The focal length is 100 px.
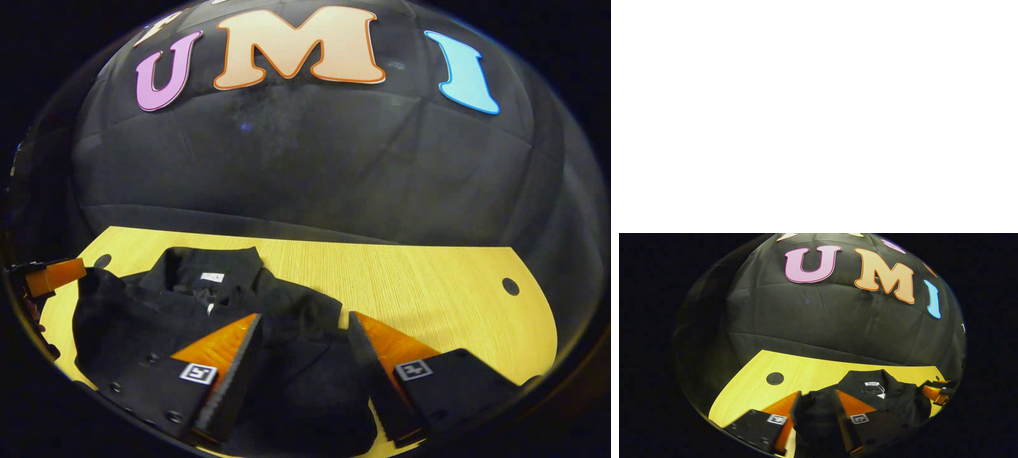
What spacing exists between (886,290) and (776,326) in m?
0.571

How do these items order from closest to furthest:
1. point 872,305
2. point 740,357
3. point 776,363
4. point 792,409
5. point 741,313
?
point 792,409
point 776,363
point 872,305
point 741,313
point 740,357

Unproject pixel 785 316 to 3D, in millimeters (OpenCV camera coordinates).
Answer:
(-161, -167, 435)

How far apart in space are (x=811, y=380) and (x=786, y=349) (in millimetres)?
311

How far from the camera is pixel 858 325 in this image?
0.403 meters

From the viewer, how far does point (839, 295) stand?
14.18 inches

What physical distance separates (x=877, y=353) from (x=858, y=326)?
0.190m

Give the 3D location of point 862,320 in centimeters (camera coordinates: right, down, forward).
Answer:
(19.3, -12.6, 39.2)

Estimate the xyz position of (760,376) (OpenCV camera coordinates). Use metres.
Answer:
(-0.162, 0.093, 0.227)

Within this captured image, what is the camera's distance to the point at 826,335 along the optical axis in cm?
45.0

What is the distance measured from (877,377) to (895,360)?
0.983ft

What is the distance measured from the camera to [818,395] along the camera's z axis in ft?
0.653

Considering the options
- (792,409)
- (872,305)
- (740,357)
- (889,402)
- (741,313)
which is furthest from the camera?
(740,357)

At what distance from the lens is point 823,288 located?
0.359m

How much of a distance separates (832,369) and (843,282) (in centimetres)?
39.5

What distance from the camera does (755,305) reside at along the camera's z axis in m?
0.409

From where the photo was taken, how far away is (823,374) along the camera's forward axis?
0.887 feet

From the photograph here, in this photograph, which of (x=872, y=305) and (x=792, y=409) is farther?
(x=872, y=305)

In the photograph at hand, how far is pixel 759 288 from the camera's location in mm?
370

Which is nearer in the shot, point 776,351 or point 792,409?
point 792,409

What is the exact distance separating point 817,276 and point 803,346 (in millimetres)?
392

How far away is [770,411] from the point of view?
0.068 meters

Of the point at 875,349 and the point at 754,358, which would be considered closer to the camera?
the point at 754,358
